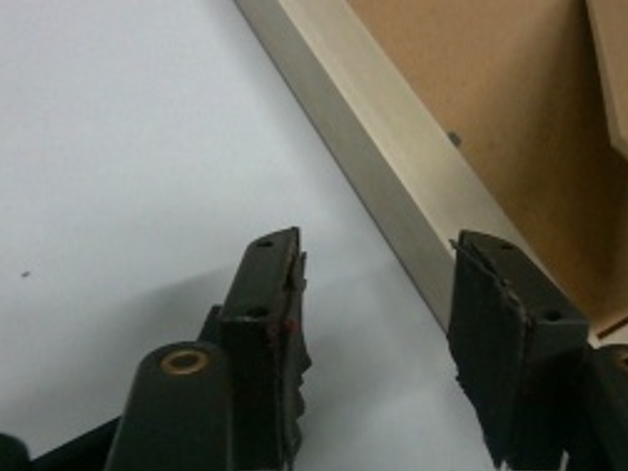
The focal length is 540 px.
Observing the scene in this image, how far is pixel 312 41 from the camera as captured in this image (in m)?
0.161

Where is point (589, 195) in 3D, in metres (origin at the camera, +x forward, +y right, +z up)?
(0.166, 0.085, 0.012)

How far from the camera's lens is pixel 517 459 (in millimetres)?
77

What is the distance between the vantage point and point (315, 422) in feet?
0.386

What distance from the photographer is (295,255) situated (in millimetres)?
97

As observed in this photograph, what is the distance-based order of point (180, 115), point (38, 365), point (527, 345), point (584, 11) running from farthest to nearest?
point (584, 11) > point (180, 115) > point (38, 365) > point (527, 345)

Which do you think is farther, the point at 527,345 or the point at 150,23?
the point at 150,23

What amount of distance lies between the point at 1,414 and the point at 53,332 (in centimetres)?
1.9

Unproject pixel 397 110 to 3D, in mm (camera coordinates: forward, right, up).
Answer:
(152, 23, 35)

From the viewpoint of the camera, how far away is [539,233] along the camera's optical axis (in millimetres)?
151

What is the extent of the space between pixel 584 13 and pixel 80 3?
0.608ft

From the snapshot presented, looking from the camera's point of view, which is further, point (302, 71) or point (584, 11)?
point (584, 11)

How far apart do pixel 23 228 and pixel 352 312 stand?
0.264 ft

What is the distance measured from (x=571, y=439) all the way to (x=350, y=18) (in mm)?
140

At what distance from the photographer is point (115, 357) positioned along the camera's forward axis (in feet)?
0.380

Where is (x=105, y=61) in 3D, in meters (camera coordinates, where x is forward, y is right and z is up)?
(0.161, -0.061, 0.051)

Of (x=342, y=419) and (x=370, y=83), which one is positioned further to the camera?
(x=370, y=83)

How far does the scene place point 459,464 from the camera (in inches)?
4.73

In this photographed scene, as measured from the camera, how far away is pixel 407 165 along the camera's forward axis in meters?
0.139

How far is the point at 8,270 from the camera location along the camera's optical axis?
12.0 centimetres

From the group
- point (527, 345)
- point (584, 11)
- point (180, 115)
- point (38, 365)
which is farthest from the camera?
point (584, 11)

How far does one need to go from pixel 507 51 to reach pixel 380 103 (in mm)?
68

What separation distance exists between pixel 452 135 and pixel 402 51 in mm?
36
